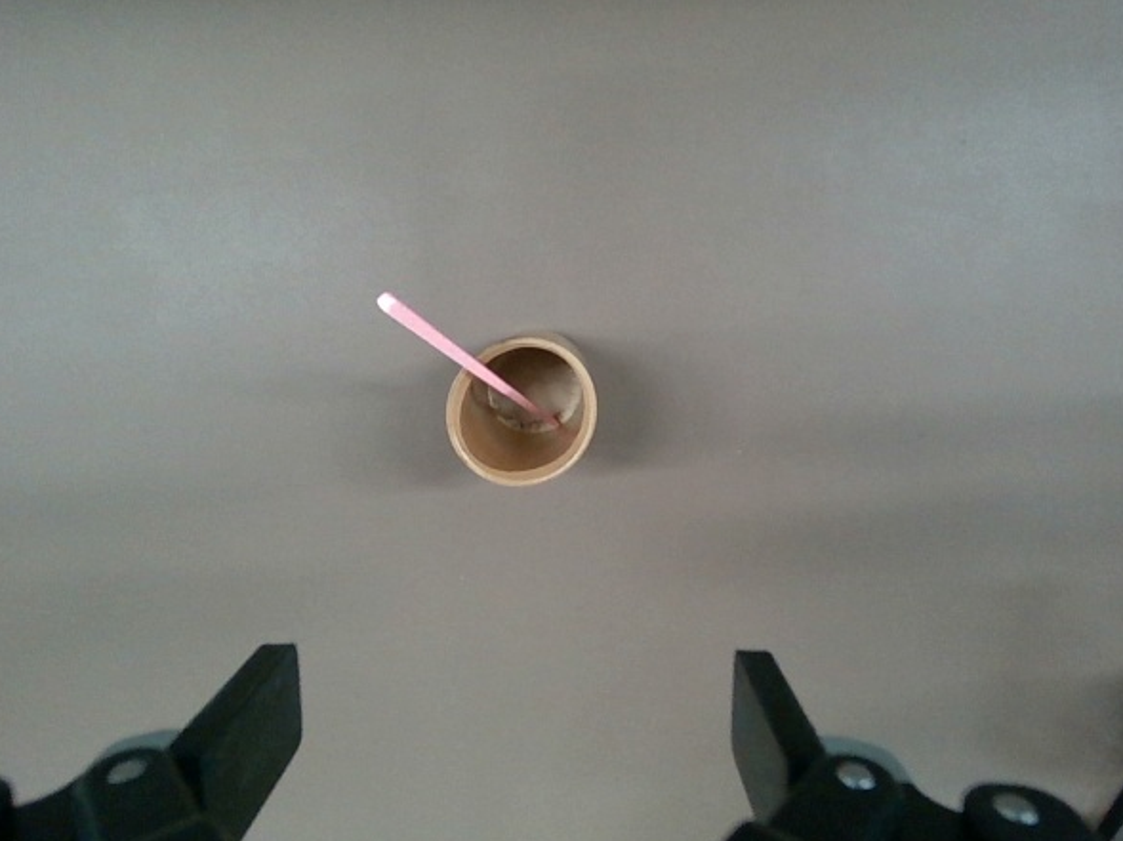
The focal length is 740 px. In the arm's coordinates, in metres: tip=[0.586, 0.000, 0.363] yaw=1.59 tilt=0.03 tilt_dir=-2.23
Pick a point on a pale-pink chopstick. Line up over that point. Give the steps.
Pale-pink chopstick: at (513, 393)
Going straight down, the gripper lands at: (556, 460)
Error right in the image: about -0.025 m
Error up in the image: about 0.034 m
Image right, in the arm's axes = (cos(yaw), sin(yaw)) = (cos(1.59), sin(1.59)) = (-0.019, 1.000)
Image up, in the arm's axes = (-sin(yaw), cos(yaw)) = (-1.000, -0.019)
Move = error right * image right + error up * image up = -0.025 * (-0.019, 1.000) + 0.034 * (-1.000, -0.019) = (-0.034, -0.026) m
Target = tip + move = (0.586, 0.000) + (-0.034, -0.026) = (0.552, -0.026) m
Length of the move = sqrt((-0.034)^2 + (-0.026)^2) = 0.043 m
Lined up to begin with (within 0.02 m)? 0.043 >= 0.02, so no
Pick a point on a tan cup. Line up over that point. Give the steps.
Tan cup: at (513, 449)
Going straight down, the gripper lands at: (556, 460)
Error right in the image: about -0.028 m
Error up in the image: about -0.003 m
Image right, in the arm's axes = (cos(yaw), sin(yaw)) = (cos(1.59), sin(1.59)) = (-0.019, 1.000)
Image up, in the arm's axes = (-sin(yaw), cos(yaw)) = (-1.000, -0.019)
Move = error right * image right + error up * image up = -0.028 * (-0.019, 1.000) + (-0.003) * (-1.000, -0.019) = (0.004, -0.028) m
Target = tip + move = (0.586, 0.000) + (0.004, -0.028) = (0.590, -0.028) m
Length of the move = sqrt(0.004^2 + (-0.028)^2) = 0.028 m
Lined up to begin with (within 0.02 m)? 0.028 >= 0.02, so no
